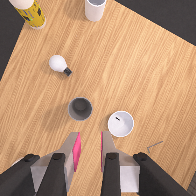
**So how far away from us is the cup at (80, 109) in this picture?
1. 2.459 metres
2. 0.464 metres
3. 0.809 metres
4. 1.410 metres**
2.

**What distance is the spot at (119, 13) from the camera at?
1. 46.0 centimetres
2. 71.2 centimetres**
1.

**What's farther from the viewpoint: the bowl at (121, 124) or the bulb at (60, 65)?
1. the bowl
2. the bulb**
1.

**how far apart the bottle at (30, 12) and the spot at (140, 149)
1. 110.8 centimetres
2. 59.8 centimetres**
2.

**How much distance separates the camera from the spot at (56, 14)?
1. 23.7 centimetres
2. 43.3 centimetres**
2.

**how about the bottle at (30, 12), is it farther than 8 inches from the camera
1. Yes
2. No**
1.

